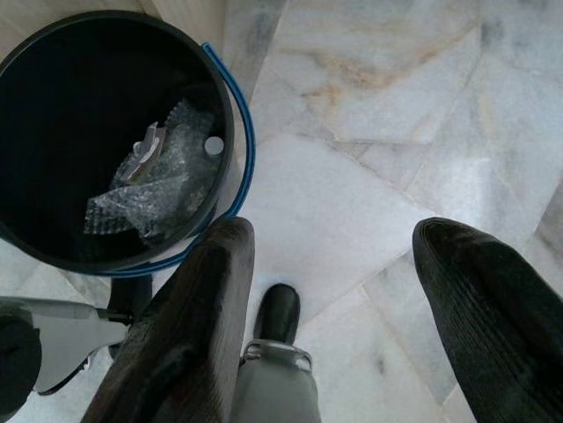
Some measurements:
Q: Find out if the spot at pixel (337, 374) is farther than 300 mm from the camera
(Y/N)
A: Y.
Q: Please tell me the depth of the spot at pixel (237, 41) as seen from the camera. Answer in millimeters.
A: 658 mm.
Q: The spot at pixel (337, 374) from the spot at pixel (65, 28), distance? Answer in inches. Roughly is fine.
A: About 24 in, straight-line.
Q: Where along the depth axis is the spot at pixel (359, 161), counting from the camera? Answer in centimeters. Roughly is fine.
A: That's 63 cm.
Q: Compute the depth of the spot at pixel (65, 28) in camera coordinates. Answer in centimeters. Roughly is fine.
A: It's about 38 cm away.
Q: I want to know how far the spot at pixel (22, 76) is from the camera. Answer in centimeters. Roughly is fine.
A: It's about 39 cm away.
